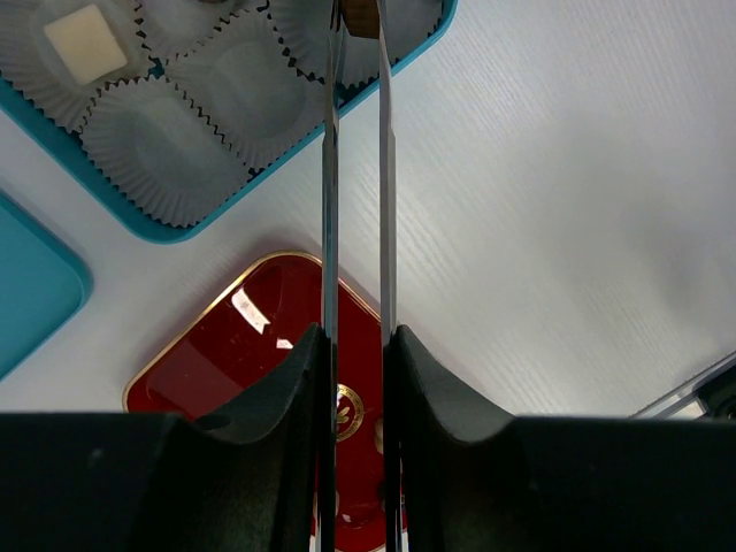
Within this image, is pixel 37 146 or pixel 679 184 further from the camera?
pixel 679 184

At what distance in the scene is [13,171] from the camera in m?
0.24

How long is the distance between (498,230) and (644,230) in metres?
0.10

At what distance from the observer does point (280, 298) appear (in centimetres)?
29.0

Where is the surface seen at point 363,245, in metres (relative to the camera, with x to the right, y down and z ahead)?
(-0.003, -0.021, 0.284)

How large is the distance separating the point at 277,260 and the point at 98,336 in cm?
13.0

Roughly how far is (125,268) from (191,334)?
0.06m

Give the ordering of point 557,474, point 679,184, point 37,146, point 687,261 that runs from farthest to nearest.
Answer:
point 687,261
point 679,184
point 37,146
point 557,474

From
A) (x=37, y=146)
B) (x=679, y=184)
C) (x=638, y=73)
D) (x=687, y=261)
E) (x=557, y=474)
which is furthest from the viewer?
(x=687, y=261)

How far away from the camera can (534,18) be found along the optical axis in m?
0.24

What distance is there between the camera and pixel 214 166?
25.2 centimetres

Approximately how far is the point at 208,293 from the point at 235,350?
44mm

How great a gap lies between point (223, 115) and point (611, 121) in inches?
8.88

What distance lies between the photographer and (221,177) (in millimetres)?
252

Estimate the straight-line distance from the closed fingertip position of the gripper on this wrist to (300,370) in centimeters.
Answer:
5.1

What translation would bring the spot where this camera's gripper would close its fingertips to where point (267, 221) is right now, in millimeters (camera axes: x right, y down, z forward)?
(-58, -53, 122)

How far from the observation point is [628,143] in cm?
27.7

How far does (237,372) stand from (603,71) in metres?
0.30

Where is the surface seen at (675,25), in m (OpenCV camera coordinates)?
(0.174, -0.143, 0.253)

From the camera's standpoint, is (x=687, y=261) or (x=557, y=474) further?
(x=687, y=261)

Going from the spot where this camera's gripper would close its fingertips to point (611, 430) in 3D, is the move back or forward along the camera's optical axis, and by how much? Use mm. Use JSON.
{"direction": "back", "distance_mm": 116}

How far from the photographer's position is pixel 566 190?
285 millimetres

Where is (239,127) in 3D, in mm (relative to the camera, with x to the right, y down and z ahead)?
(-69, -81, 240)

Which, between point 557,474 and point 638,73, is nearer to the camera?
point 557,474

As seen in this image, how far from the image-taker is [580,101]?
26.4cm

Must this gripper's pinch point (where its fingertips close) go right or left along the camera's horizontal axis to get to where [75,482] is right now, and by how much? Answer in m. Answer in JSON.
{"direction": "left", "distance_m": 0.017}

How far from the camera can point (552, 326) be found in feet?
1.06
